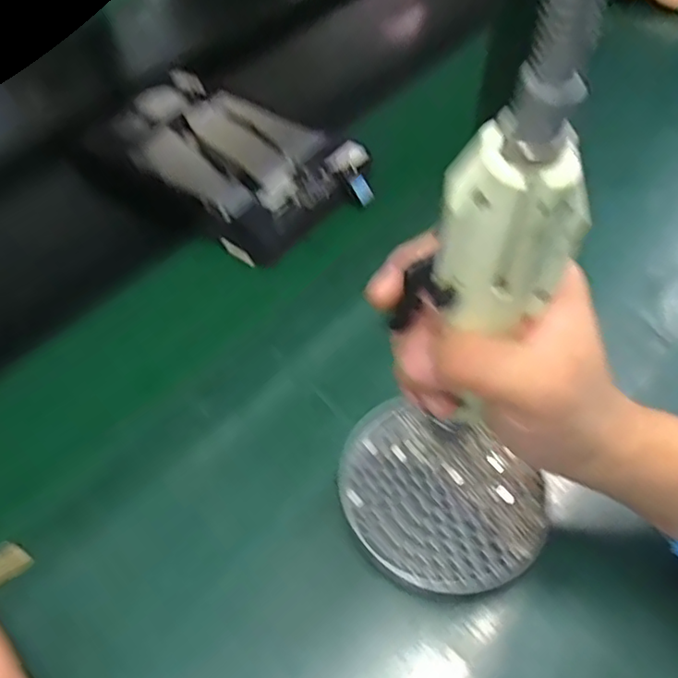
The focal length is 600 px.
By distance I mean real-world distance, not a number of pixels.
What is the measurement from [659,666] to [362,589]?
15.5cm

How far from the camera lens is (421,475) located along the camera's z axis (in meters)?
0.359

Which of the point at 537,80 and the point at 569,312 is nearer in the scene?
the point at 537,80

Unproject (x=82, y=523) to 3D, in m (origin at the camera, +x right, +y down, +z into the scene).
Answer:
(-0.154, 0.110, 0.360)

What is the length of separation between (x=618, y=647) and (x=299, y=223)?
0.359 metres

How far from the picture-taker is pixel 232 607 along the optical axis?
0.328 meters

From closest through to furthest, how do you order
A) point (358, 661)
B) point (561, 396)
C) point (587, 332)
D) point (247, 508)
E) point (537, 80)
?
1. point (537, 80)
2. point (561, 396)
3. point (587, 332)
4. point (358, 661)
5. point (247, 508)

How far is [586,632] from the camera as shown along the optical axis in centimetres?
31.6

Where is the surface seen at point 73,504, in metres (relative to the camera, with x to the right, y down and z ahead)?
(-0.163, 0.101, 0.367)

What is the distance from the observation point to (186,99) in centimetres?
59.9

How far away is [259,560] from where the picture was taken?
34.3cm

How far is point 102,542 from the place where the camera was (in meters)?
0.350

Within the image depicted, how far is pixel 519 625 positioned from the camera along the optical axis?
317mm

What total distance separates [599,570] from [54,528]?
0.316m

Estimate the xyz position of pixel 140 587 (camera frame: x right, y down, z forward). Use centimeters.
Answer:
(-11.0, 13.8, 33.3)

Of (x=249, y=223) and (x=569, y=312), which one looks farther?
(x=249, y=223)

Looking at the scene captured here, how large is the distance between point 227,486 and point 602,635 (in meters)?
0.224

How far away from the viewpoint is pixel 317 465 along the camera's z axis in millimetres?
377

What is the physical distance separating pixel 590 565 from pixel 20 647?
307 millimetres

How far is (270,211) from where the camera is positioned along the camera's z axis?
49.2 cm

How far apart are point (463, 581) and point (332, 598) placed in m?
0.072

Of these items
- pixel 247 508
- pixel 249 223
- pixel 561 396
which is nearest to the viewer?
pixel 561 396

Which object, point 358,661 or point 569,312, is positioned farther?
point 358,661
